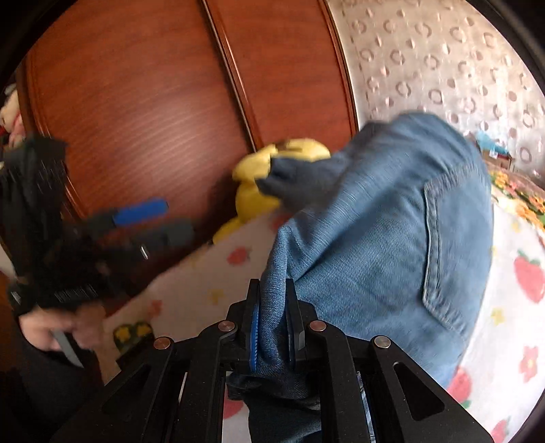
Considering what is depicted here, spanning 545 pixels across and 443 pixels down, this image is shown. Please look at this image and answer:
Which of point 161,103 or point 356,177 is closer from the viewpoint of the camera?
point 356,177

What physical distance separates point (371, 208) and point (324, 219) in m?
0.046

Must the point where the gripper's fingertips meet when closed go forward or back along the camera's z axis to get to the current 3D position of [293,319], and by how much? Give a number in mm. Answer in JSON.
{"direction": "back", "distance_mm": 41}

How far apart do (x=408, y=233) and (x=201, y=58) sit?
0.699 metres

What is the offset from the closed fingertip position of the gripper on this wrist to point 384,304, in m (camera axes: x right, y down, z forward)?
(0.081, 0.015, 0.009)

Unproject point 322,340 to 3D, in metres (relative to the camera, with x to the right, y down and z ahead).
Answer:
(0.020, 0.042, 0.076)

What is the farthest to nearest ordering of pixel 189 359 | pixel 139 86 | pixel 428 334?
pixel 139 86, pixel 428 334, pixel 189 359

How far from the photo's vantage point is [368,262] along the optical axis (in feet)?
0.456

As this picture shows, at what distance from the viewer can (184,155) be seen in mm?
584

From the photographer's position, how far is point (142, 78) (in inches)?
15.73

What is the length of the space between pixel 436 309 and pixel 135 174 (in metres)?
0.679

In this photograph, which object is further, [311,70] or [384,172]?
[311,70]

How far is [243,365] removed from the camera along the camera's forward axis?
7.0 cm

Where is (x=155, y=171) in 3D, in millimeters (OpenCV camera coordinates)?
(-332, -179, 543)

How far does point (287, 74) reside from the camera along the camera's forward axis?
0.673m

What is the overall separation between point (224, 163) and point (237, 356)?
68.5 cm

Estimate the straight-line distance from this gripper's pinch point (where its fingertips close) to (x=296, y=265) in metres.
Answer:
0.023

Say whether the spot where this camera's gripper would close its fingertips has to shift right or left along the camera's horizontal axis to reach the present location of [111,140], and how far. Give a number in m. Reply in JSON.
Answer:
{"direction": "left", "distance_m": 0.429}

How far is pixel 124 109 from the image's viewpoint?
16.16 inches

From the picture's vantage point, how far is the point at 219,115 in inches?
23.60

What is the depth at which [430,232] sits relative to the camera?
0.148 metres

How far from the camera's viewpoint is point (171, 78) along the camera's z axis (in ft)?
1.480

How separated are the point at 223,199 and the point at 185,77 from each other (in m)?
0.430

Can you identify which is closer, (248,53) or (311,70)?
(248,53)

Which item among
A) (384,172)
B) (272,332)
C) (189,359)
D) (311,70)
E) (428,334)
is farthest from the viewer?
(311,70)

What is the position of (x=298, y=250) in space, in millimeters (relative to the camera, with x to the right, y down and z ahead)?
(17, 11, 138)

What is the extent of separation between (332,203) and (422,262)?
0.298 feet
